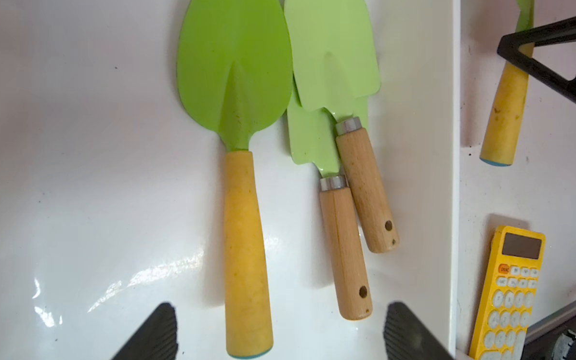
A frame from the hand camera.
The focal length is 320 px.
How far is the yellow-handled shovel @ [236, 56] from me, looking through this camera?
18.5 centimeters
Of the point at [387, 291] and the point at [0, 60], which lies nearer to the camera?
the point at [0, 60]
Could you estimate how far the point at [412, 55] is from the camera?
21.1 centimeters
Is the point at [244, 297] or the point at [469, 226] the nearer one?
the point at [244, 297]
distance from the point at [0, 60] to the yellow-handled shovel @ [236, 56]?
11.3 centimeters
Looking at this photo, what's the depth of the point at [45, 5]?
14.2 centimeters
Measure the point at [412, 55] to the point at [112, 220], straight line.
20.6 centimeters
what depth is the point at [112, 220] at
17.1 centimeters
